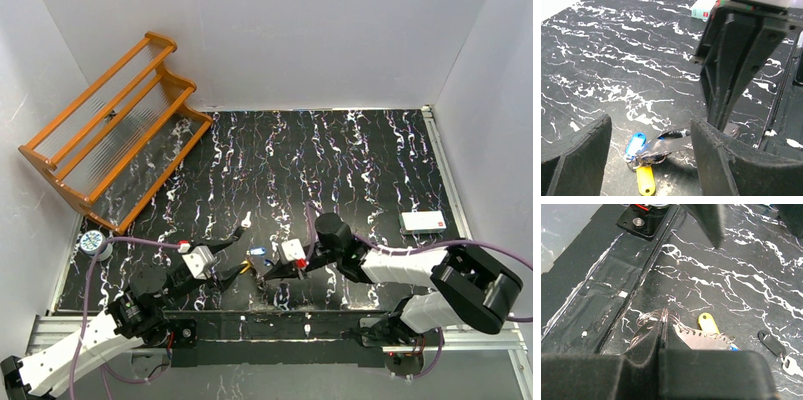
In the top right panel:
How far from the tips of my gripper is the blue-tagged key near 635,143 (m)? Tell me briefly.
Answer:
The blue-tagged key near 635,143 is 0.177 meters away.
